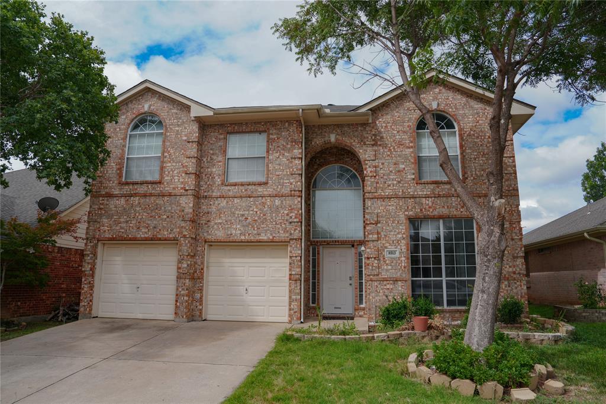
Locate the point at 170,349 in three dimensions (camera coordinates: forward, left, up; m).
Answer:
(8.23, 2.72, -3.03)

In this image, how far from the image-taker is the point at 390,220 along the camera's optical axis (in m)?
11.3

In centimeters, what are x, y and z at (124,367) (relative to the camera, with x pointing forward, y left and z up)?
(705, 314, -291)

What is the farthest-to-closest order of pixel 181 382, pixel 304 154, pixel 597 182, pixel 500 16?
pixel 597 182
pixel 304 154
pixel 500 16
pixel 181 382

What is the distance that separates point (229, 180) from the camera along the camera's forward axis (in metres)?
12.1

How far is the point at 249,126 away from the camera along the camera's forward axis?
1224cm

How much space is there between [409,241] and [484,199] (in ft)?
7.70

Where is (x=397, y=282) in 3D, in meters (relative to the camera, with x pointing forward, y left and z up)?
(10.94, -2.57, -2.19)

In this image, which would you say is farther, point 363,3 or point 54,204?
point 54,204

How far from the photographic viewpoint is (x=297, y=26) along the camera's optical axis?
10.6 m

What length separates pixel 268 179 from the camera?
11.8 metres

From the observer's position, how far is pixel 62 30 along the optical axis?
367 inches

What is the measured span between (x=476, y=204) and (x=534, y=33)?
168 inches

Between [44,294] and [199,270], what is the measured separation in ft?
16.7

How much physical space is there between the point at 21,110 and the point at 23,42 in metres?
1.42

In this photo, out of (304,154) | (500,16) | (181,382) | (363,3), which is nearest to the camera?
(181,382)

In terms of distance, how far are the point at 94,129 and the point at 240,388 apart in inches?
305

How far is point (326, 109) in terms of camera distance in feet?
41.7

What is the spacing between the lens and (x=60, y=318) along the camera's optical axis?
12055 millimetres

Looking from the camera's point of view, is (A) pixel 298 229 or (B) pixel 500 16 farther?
(A) pixel 298 229

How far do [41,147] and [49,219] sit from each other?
8.78 ft

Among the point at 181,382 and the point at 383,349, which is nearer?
the point at 181,382

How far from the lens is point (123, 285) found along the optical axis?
39.2ft
